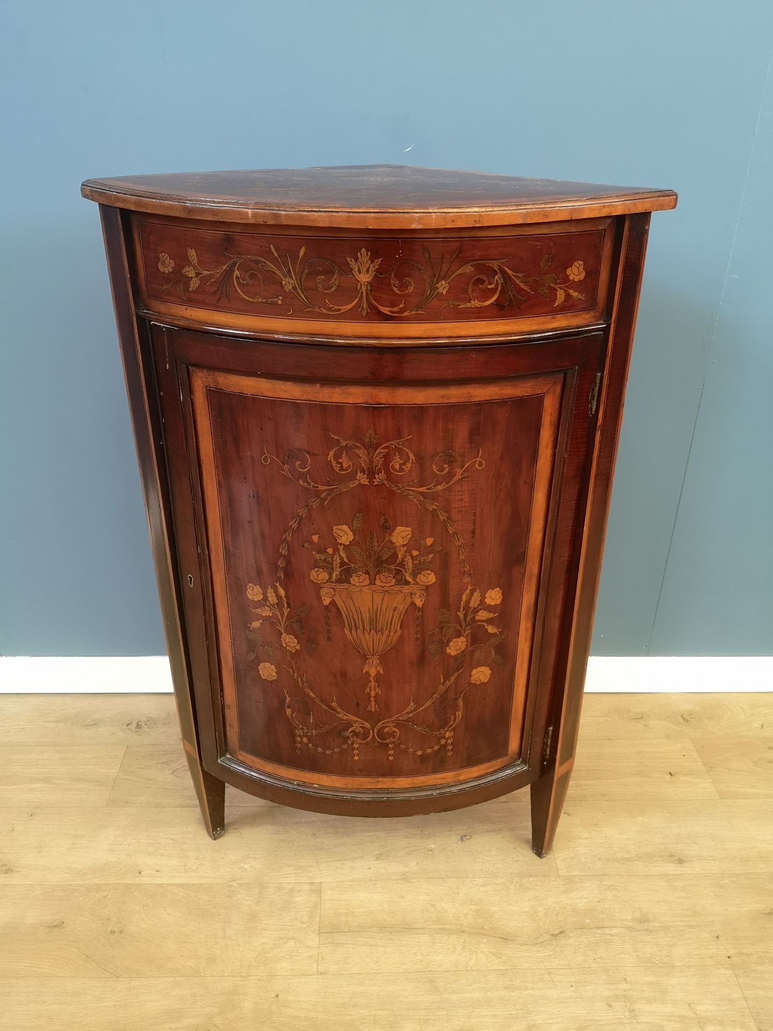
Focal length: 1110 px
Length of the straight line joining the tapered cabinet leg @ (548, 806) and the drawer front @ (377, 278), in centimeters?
around 87.0 centimeters
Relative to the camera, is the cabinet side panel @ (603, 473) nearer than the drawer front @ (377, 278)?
no
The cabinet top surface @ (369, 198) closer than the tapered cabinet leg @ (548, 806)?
yes
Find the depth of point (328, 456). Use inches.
around 51.6 inches
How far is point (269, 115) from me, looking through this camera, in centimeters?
around 165.6 centimeters
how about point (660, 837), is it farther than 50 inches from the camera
yes
